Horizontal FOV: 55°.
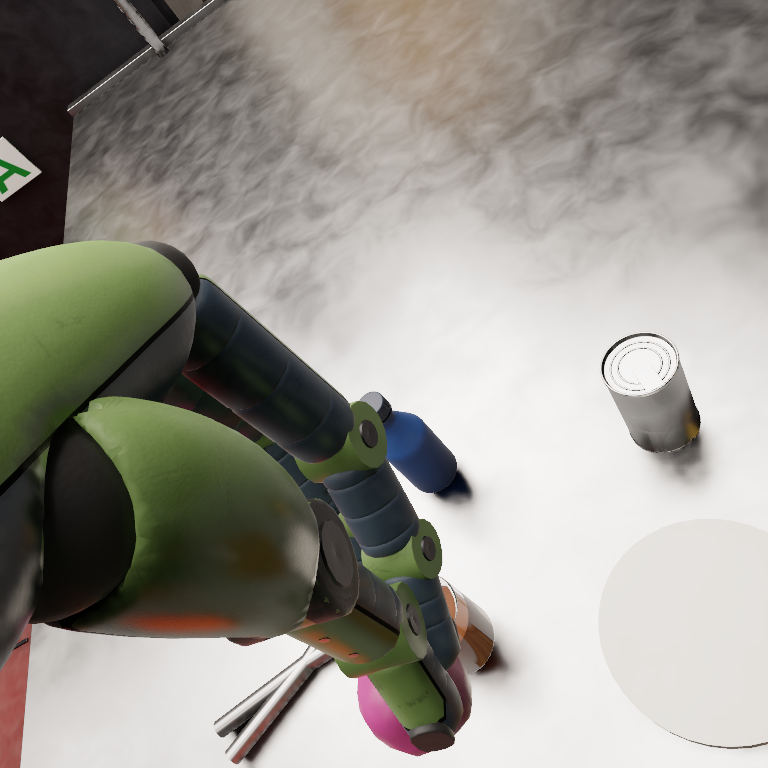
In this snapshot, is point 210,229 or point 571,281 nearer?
point 571,281

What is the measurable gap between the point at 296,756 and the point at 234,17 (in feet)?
4.96

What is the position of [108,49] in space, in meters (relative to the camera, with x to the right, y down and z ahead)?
(-0.653, -0.793, 1.735)

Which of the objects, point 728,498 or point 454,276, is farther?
point 454,276

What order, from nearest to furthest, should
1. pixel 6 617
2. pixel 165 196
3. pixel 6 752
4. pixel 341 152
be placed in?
pixel 6 617, pixel 341 152, pixel 165 196, pixel 6 752

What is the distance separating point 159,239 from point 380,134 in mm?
422

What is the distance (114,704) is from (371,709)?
2.187ft

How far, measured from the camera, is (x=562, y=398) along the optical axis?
678 mm

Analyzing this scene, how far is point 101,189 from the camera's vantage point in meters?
1.46

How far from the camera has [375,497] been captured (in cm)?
16.3

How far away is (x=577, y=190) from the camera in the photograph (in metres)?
0.81

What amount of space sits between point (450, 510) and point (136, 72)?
59.02 inches

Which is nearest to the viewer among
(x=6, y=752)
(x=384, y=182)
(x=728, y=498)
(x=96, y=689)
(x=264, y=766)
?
(x=728, y=498)

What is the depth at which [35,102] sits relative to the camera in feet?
5.83

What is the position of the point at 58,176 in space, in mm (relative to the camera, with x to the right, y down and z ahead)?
(-853, -544, 1918)

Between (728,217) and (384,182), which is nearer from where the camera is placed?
(728,217)

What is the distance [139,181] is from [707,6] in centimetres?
99.8

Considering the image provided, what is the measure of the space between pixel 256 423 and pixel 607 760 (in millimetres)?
472

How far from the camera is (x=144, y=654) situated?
2.493 ft

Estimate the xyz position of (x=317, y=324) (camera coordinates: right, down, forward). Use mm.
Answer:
(-82, -74, 908)

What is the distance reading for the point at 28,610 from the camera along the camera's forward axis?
0.224 ft

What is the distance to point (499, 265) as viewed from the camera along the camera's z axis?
2.653 ft

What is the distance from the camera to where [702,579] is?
1.734 feet
